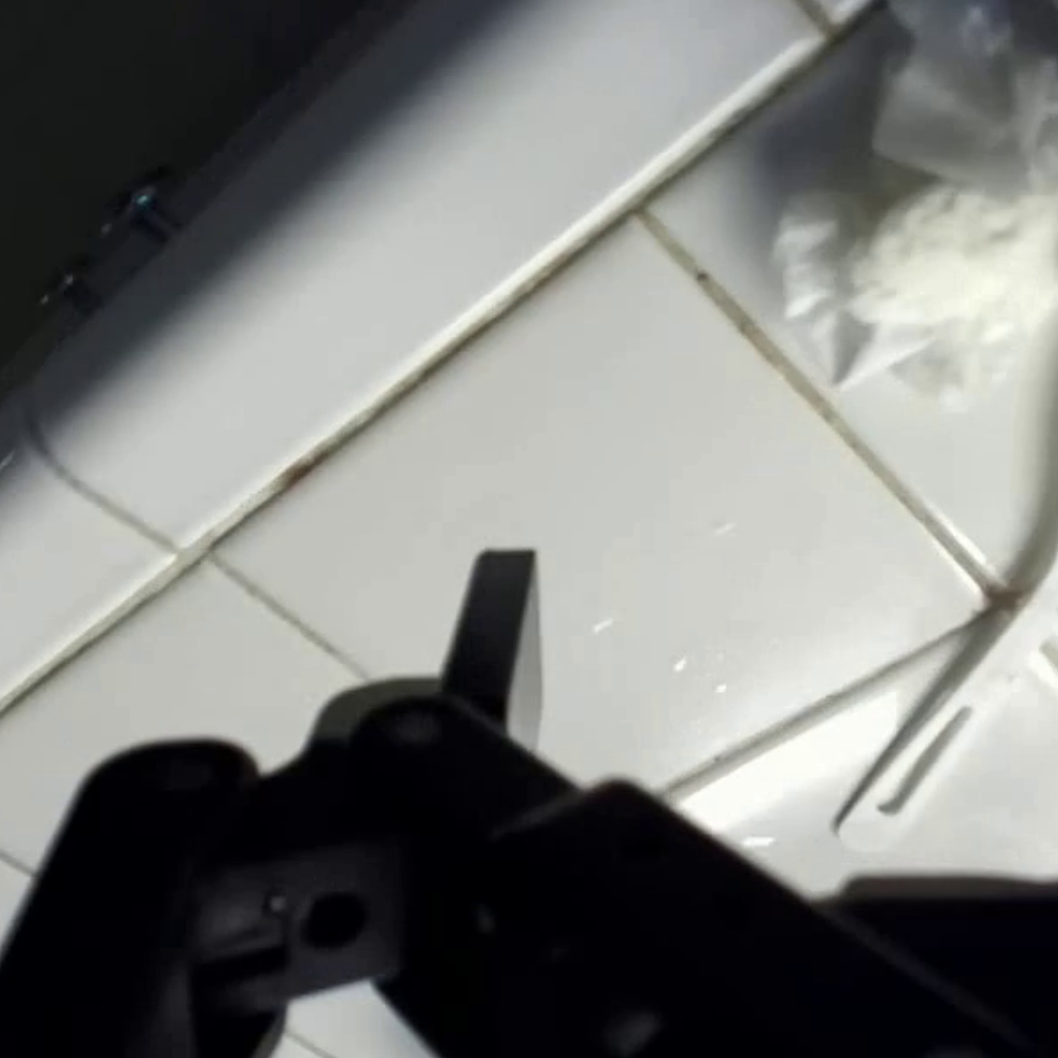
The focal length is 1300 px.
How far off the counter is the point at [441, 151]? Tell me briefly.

Relative to the counter, the height of the point at [441, 151] is 0.0cm.

